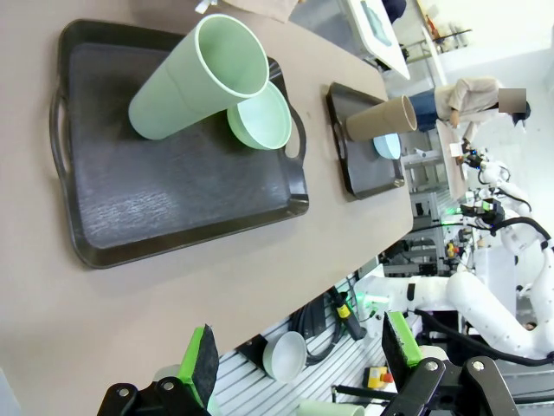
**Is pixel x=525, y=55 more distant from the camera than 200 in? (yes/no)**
no

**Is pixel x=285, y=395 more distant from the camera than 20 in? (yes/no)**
yes

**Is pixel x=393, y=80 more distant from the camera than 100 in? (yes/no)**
yes

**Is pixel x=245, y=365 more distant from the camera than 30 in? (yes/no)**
no

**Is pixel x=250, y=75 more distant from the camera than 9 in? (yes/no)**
yes

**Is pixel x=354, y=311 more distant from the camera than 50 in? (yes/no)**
no

